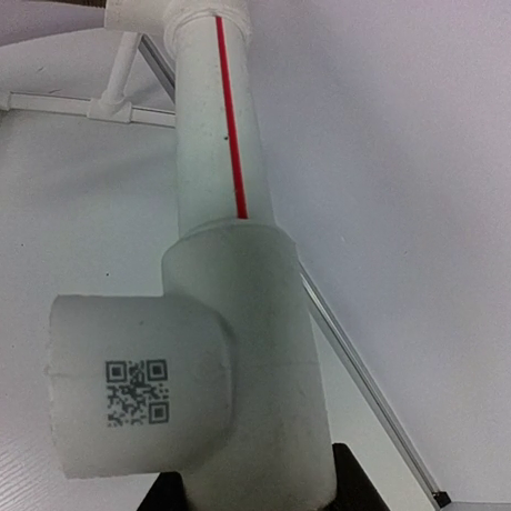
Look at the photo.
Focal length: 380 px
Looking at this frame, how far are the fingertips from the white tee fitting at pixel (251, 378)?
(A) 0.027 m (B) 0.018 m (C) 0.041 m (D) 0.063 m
(C) 0.041 m
